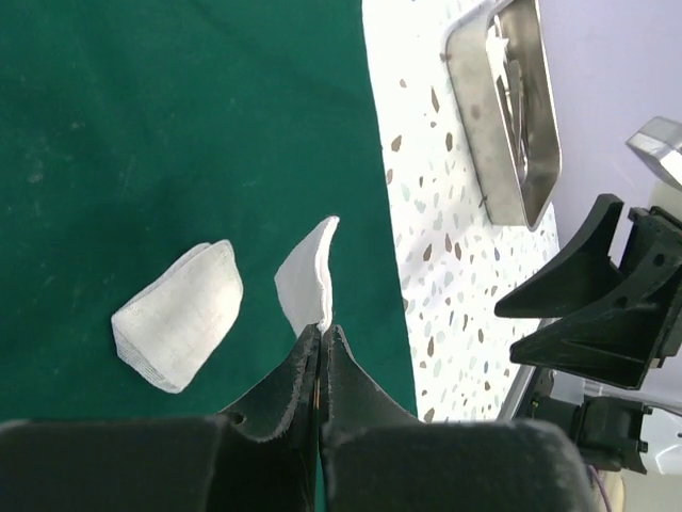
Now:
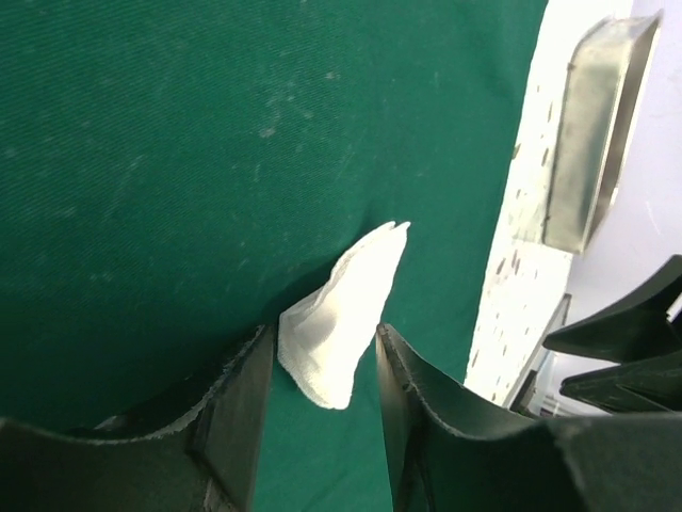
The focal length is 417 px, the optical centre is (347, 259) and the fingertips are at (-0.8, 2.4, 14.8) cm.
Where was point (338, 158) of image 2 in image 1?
[114, 185]
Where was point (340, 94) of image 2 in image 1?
[92, 136]
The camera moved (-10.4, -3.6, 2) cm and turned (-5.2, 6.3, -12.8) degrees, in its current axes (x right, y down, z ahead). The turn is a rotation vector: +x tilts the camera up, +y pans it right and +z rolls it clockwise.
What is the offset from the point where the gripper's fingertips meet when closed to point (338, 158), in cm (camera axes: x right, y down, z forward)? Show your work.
Same point in image 1: (114, 185)
Lens distortion: small
Corrected for the turn = (114, 185) rotated by (5.2, -6.3, 12.8) degrees = (72, 78)
Parallax in x = 72 - 338 = -266 px
Pixels from centre = 72 - 347 = -275 px
Depth = (focal length * move right - pixels from centre * move ahead) / parallax = (417 * (-10.4) - (-275) * 2) / (-266) = (-4336.8 - (-550)) / (-266) = -3786.8 / (-266) = 14.2 cm
Right of the camera = (x - centre x) * depth / focal length = (338 - 347) * 14.2 / 417 = -0.3 cm
Down from the camera = (y - centre y) * depth / focal length = (158 - 259) * 14.2 / 417 = -3.4 cm
Offset = (right, down, depth) - fingertips = (-0.3, -3.4, 14.2) - (-0.8, 2.4, 14.8) = (0.5, -5.8, -0.6) cm
Would the fingertips close on that exact spot? no
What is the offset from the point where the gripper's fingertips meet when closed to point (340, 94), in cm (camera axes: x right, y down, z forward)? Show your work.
Same point in image 1: (92, 136)
Lens distortion: small
Corrected for the turn = (92, 136) rotated by (5.2, -6.3, 12.8) degrees = (56, 16)
Parallax in x = 56 - 340 = -284 px
Pixels from centre = 56 - 347 = -291 px
Depth = (focal length * move right - pixels from centre * move ahead) / parallax = (417 * (-10.4) - (-291) * 2) / (-284) = (-4336.8 - (-582)) / (-284) = -3754.8 / (-284) = 13.2 cm
Right of the camera = (x - centre x) * depth / focal length = (340 - 347) * 13.2 / 417 = -0.2 cm
Down from the camera = (y - centre y) * depth / focal length = (94 - 259) * 13.2 / 417 = -5.2 cm
Offset = (right, down, depth) - fingertips = (-0.2, -5.2, 13.2) - (-0.8, 2.4, 14.8) = (0.6, -7.6, -1.6) cm
Would the fingertips close on that exact spot? no
